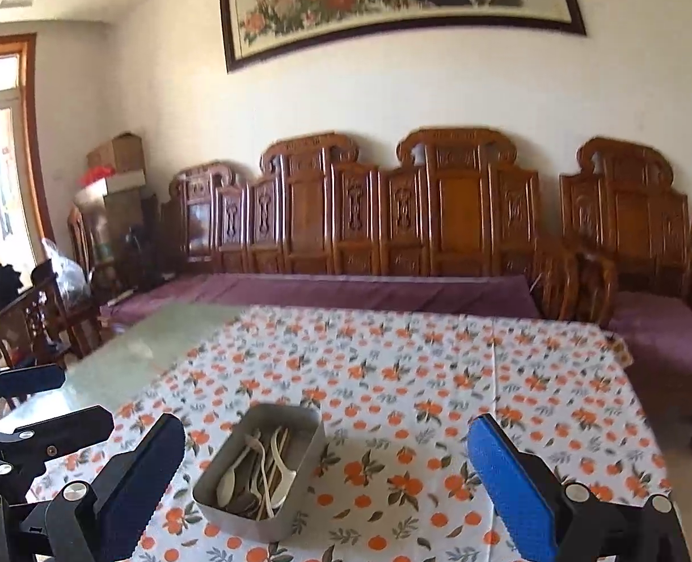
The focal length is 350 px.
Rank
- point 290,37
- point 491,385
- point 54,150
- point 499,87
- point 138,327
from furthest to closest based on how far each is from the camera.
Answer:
point 54,150 > point 290,37 > point 499,87 > point 138,327 > point 491,385

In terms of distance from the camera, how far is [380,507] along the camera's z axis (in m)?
0.368

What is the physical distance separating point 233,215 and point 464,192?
3.927 ft

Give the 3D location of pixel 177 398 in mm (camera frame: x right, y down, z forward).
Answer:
(-342, 232, 621)

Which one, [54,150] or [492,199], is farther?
[54,150]

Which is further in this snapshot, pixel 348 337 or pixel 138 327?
pixel 138 327

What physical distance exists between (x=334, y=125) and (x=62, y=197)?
6.157 ft

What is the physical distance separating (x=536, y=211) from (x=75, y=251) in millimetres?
2657

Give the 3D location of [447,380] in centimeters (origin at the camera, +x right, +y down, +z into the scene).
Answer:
(19.1, 18.1, 61.4)

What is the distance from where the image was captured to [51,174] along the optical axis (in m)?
1.663

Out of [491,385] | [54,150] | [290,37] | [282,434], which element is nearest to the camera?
[282,434]

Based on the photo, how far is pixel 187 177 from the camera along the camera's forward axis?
1920 millimetres

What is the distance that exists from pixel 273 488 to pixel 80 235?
6.903ft

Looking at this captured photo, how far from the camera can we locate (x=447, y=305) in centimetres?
118.5

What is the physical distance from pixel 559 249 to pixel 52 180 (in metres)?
2.788

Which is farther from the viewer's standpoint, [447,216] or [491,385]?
[447,216]

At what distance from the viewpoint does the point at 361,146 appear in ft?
5.190

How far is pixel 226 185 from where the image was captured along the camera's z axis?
72.24 inches

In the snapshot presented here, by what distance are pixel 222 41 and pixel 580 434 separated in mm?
2280

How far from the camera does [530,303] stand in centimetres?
112.0

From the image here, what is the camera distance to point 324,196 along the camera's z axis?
163.9 centimetres

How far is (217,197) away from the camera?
186.4 cm

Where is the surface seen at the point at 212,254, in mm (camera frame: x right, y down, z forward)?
(-762, -166, 1917)
